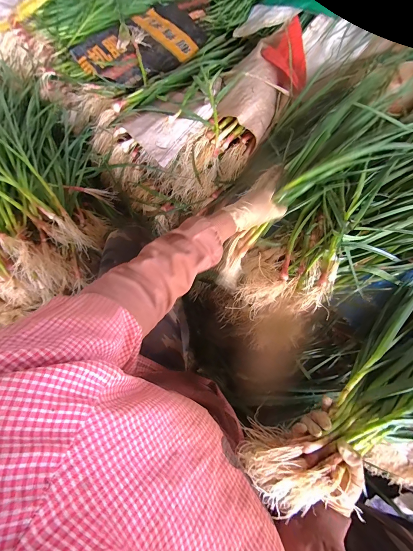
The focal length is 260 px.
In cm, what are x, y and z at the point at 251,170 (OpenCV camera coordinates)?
(11.2, -26.1, 64.1)

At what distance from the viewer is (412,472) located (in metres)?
0.52

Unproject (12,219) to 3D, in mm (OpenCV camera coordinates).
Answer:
(-401, -115, 530)

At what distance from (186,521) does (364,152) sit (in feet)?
2.25

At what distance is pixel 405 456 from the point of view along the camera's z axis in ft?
1.67

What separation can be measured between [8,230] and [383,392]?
744 millimetres

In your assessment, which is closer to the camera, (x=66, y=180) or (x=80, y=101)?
(x=66, y=180)

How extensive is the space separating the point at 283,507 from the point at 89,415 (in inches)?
11.66

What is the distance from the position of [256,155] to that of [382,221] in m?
0.33

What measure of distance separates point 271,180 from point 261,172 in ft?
0.12

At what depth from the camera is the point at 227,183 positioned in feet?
2.05

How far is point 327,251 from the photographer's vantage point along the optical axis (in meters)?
0.45

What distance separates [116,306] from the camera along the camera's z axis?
291 millimetres

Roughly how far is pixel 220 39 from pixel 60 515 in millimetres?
1194

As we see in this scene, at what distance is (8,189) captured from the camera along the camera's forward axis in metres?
0.55

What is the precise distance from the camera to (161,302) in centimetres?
39.3

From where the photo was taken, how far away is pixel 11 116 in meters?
0.61

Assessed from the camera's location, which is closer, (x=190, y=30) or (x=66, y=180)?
(x=66, y=180)

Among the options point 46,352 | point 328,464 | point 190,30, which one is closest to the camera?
point 46,352

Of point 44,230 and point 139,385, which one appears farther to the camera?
point 44,230

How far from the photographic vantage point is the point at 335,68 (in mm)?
820

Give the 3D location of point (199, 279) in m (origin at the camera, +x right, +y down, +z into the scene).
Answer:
(-0.017, 0.009, 0.625)

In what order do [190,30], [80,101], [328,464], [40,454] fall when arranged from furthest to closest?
[190,30] → [80,101] → [328,464] → [40,454]
